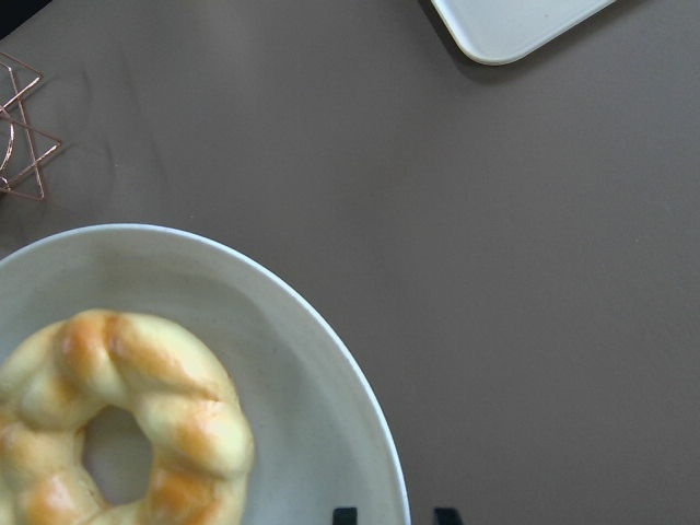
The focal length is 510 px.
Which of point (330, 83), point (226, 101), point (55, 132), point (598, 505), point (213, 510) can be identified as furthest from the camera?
point (55, 132)

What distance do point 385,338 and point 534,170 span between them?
0.157 metres

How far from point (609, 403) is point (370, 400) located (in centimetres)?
21.4

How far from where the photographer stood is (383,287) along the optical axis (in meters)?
0.373

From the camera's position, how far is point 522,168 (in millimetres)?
351

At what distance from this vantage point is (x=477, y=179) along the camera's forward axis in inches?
14.18

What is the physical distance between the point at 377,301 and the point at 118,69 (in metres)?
0.354

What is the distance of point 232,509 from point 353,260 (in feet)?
0.759

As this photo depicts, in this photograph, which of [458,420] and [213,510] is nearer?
[213,510]

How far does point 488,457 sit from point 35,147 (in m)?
0.521

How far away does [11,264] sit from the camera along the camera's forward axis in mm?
188

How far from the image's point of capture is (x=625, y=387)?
1.020 feet

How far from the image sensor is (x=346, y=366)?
17.3 cm

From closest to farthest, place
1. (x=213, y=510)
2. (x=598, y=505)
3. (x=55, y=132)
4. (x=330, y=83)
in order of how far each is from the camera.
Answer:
(x=213, y=510) < (x=598, y=505) < (x=330, y=83) < (x=55, y=132)

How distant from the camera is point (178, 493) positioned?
6.57 inches

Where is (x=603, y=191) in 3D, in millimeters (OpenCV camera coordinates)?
(165, -45, 330)

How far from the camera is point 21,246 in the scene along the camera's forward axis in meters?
0.510

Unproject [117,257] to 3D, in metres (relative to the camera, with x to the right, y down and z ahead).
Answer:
(-0.090, -0.001, 0.194)

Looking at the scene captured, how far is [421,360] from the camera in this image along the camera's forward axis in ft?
1.167

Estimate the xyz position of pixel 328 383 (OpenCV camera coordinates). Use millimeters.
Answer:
(-8, 43, 177)

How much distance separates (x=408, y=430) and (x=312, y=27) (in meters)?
0.331

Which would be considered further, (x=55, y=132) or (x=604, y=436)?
(x=55, y=132)
